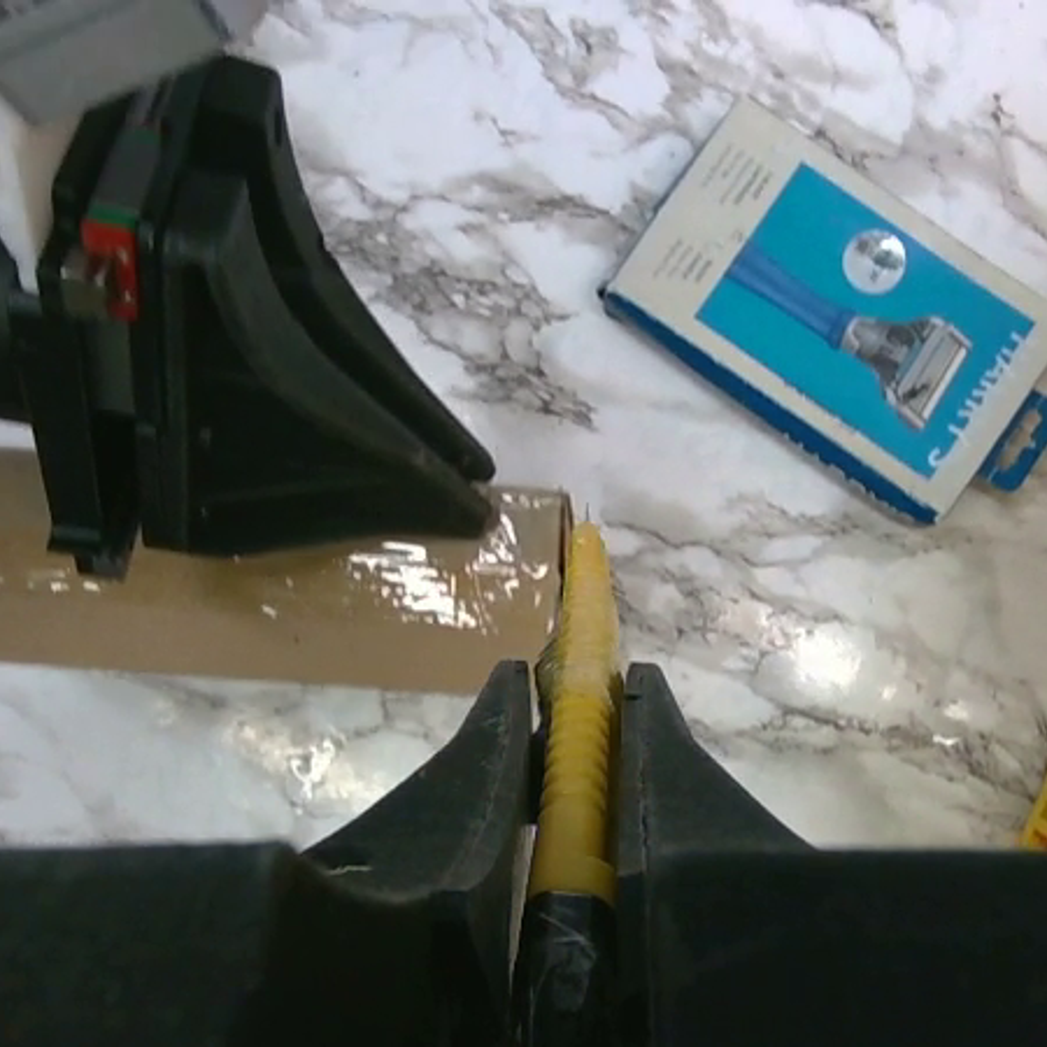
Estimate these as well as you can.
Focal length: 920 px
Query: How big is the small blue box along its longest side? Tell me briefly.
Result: Estimated 21.3 cm.
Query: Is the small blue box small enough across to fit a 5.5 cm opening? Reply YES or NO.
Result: NO
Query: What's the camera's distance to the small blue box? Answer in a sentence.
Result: It's roughly 42.5 cm from the lens.
